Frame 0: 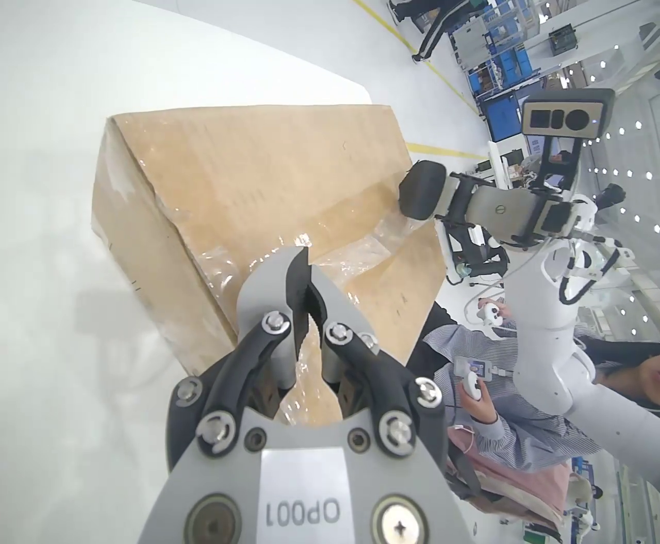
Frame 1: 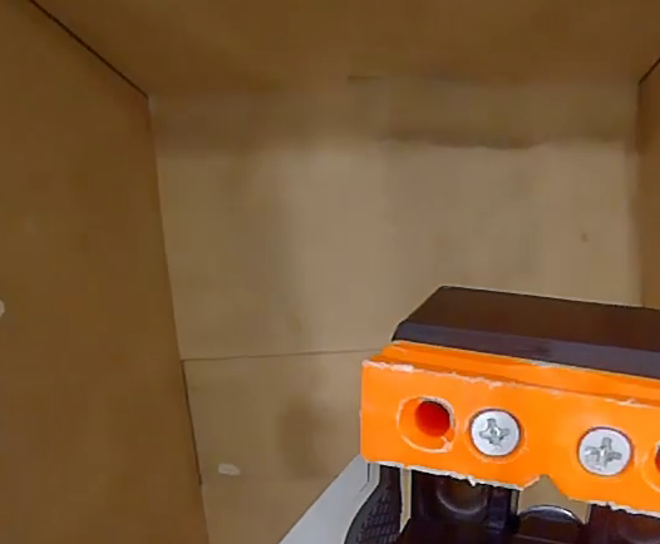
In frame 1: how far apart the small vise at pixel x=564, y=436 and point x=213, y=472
About 10.1 in.
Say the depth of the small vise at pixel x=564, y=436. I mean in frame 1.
About 2.9 in.
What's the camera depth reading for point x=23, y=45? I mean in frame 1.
About 9.1 in.
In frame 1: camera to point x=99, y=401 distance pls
About 9.3 in.
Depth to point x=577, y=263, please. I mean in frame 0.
About 10.0 in.
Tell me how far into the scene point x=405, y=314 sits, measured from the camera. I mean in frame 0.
About 9.5 in.
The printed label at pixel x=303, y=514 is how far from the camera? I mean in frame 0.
About 1.8 in.
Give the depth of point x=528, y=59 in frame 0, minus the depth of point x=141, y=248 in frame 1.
170.8 in.
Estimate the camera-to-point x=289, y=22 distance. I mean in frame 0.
About 58.0 in.
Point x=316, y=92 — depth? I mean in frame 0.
About 18.6 in.
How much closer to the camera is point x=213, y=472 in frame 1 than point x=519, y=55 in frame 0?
172.0 in.
